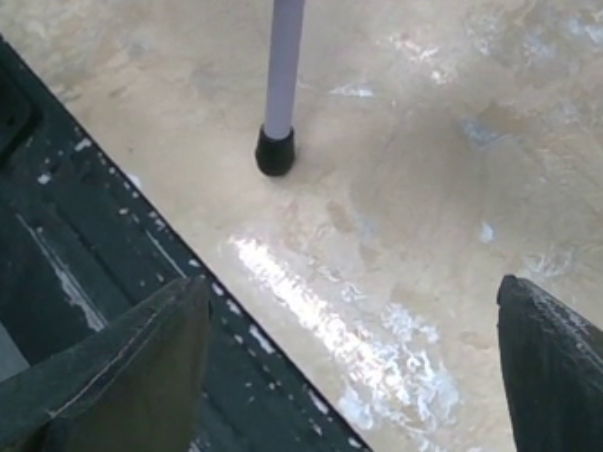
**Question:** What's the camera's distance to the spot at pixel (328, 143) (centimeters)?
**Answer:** 39.7

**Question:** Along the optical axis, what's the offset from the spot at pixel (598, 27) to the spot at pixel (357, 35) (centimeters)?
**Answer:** 5.5

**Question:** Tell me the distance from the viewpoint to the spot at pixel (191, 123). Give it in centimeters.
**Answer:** 43.7

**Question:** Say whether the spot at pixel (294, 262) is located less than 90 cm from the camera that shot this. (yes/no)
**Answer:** Yes

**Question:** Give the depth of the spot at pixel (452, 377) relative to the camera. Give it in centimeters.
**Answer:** 34.6

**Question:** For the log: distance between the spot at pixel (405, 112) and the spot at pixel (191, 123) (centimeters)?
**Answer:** 12.5

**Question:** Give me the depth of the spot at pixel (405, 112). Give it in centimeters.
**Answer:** 38.1

